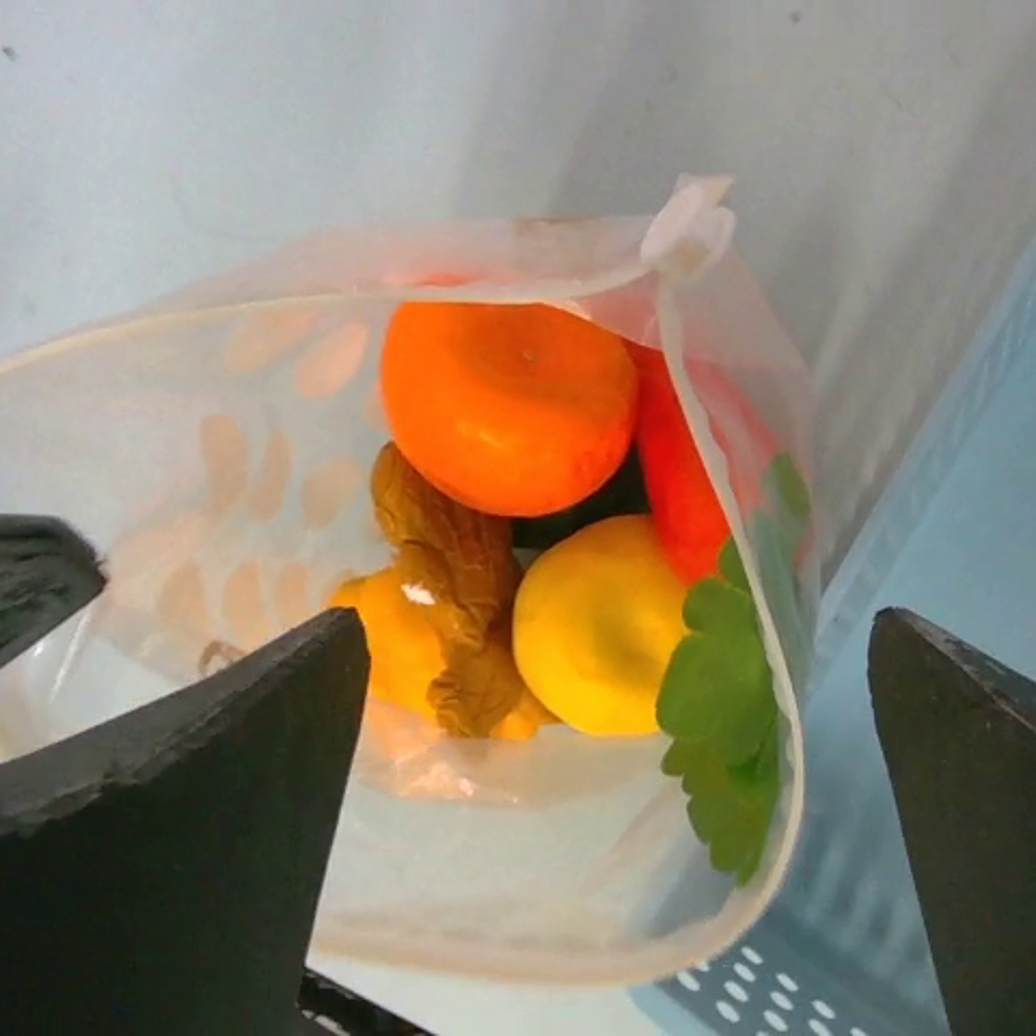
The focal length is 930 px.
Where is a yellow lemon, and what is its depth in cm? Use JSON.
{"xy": [603, 624], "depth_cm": 28.4}
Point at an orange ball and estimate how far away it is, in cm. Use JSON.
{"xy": [508, 406], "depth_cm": 26.3}
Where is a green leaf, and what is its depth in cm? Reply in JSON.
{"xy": [732, 700], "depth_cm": 19.1}
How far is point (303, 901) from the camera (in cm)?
11.9
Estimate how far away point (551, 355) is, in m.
0.27
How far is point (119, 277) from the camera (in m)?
0.47
